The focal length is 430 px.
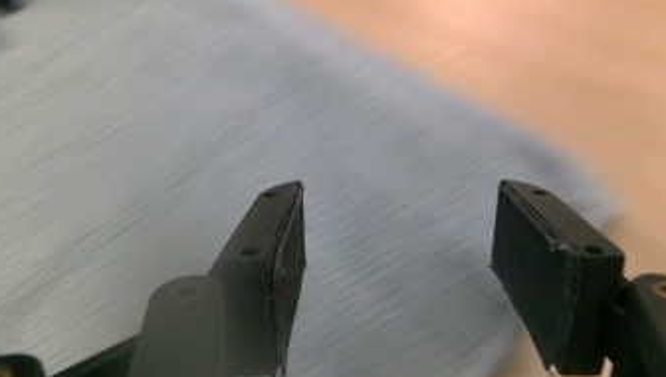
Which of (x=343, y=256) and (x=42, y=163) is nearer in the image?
(x=343, y=256)

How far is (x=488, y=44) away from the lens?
176mm

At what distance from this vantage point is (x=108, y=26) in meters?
0.248

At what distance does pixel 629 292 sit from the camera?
0.066 metres

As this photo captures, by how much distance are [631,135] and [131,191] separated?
7.40 inches

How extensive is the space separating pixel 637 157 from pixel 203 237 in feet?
0.498

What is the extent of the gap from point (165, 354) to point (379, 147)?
0.115 meters

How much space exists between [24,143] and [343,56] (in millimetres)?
156

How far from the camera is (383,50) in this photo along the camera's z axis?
0.605 feet

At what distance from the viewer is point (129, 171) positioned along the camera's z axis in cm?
18.5

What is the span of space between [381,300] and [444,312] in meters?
0.019

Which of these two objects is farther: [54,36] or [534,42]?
[54,36]

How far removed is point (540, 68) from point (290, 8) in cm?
12.2

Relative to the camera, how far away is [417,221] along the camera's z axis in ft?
0.462

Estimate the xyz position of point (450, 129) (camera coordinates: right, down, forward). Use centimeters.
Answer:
(4.4, -2.2, 15.6)

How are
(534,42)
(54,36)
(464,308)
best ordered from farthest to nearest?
(54,36) > (534,42) > (464,308)

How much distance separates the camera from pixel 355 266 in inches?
5.46

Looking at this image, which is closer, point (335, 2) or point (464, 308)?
point (464, 308)

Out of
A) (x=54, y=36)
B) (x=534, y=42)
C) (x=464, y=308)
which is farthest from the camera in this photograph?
(x=54, y=36)

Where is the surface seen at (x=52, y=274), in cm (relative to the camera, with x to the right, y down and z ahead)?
(-10.5, 3.2, 16.8)

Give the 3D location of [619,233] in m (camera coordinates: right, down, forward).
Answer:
(0.087, 0.014, 0.125)

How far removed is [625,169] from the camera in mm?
134

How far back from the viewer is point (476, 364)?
0.387 ft
